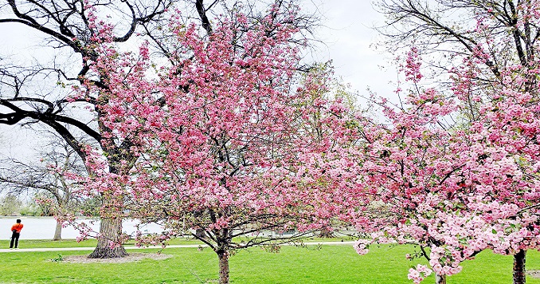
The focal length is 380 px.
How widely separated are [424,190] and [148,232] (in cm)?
376

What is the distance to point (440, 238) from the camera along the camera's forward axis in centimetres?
310

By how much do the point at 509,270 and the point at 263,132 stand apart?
28.3ft

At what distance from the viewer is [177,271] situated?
33.8ft

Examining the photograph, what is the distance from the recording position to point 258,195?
18.5 feet

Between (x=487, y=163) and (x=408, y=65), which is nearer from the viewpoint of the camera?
(x=487, y=163)

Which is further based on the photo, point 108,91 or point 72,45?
point 72,45

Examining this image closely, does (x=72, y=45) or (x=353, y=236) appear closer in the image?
(x=353, y=236)

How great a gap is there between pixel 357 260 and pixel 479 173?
935 centimetres

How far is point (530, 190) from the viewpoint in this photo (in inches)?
147

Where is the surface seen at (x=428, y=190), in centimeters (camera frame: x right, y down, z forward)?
(188, 57, 447)

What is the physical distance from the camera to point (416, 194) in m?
4.48

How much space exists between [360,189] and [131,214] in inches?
128

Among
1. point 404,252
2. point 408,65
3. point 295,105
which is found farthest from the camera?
point 404,252

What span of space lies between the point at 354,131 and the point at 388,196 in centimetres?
97

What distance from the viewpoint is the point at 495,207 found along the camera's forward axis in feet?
9.94

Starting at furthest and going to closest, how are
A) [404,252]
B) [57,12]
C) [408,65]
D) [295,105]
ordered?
1. [404,252]
2. [57,12]
3. [295,105]
4. [408,65]

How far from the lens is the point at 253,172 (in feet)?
20.0

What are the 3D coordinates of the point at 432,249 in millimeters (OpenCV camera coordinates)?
(1299, 854, 3016)

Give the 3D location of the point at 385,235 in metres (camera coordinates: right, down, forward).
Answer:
(1.16, 0.94, 3.79)

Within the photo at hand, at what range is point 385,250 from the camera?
1556cm

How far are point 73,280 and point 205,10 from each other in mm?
7233

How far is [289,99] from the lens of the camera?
699 centimetres
